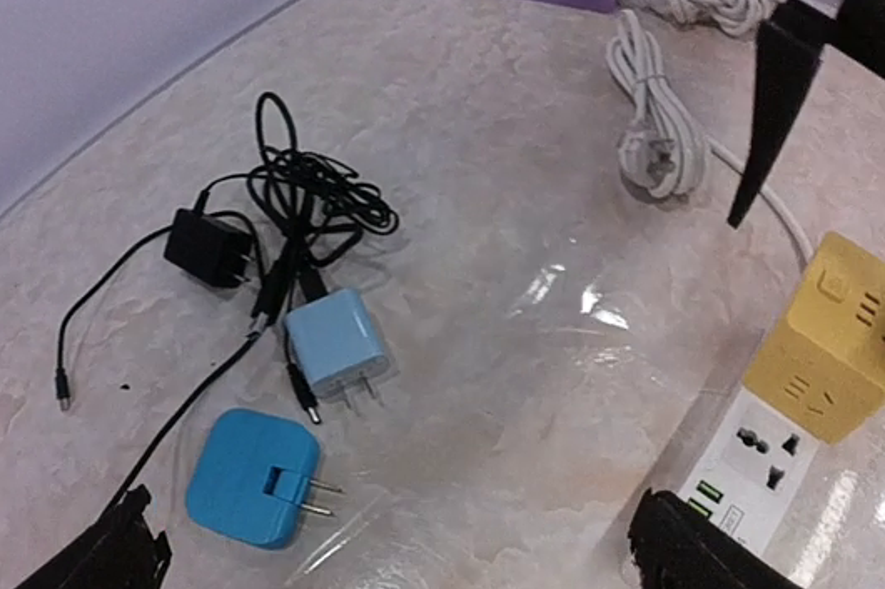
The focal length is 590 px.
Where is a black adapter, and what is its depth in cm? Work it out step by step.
Location: (206, 249)
Opposite edges: (197, 278), (219, 221)
Span in the image = √((219 − 197)² + (278 − 221)²) = 61 px
Actual span ≈ 3.7 cm
Depth = focal length × actual span / span in the image = 590 × 3.7 / 61 = 35.8 cm
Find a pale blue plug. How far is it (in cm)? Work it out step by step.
Location: (334, 341)
Opposite edges: (317, 299), (351, 380)
Span in the image = √((351 − 317)² + (380 − 299)²) = 88 px
Actual span ≈ 4.6 cm
Depth = focal length × actual span / span in the image = 590 × 4.6 / 88 = 30.8 cm
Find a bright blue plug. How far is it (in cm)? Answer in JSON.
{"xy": [251, 478], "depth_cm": 26.4}
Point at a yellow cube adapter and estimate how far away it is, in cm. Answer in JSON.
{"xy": [844, 337], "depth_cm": 17.8}
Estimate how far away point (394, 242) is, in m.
0.36
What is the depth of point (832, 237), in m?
0.20
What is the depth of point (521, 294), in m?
0.32
